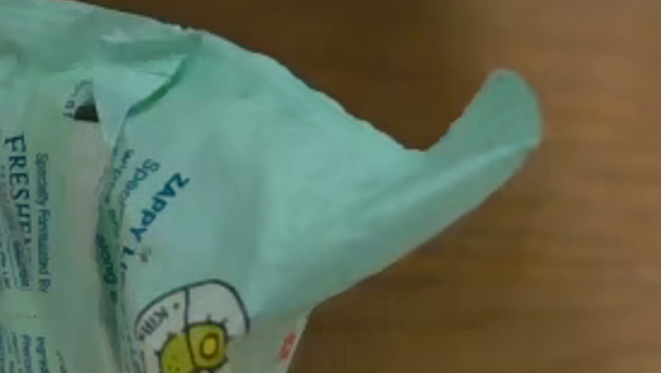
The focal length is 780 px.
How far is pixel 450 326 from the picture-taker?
20.1 cm

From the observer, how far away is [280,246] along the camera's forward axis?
0.265ft

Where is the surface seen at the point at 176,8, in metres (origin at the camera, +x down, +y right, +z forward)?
(-0.033, -0.028, 0.141)

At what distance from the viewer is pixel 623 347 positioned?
255 mm

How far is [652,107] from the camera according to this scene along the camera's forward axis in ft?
0.827

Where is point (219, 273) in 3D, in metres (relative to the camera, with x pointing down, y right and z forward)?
(0.009, -0.011, 0.077)

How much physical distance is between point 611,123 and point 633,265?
0.149 feet

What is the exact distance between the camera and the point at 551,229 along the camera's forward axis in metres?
0.225

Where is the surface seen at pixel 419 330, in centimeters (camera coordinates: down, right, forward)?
(3.5, 2.0, 19.3)

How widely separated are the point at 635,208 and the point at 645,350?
4.6cm

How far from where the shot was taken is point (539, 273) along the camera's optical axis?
0.223m

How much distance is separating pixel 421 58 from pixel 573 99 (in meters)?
0.059

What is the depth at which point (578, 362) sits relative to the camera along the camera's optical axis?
240mm

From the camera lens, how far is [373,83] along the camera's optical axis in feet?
0.578

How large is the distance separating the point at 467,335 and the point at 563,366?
4.5 centimetres

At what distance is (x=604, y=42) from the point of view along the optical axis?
23.3 cm

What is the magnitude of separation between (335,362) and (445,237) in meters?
0.043
